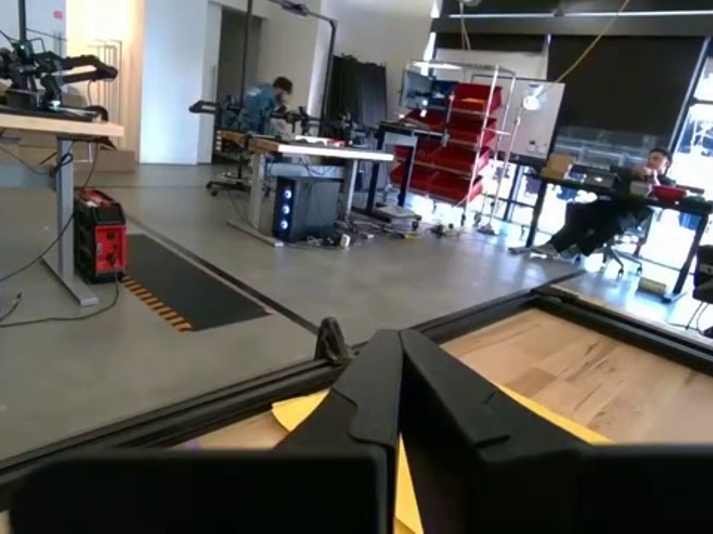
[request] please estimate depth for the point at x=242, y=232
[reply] It's 3980 mm away.
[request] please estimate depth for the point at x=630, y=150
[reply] It's 4186 mm away.
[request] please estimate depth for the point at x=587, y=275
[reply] It's 4399 mm away.
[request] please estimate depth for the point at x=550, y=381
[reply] It's 537 mm away.
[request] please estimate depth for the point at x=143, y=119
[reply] It's 5111 mm away.
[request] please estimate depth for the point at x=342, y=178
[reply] It's 4343 mm away.
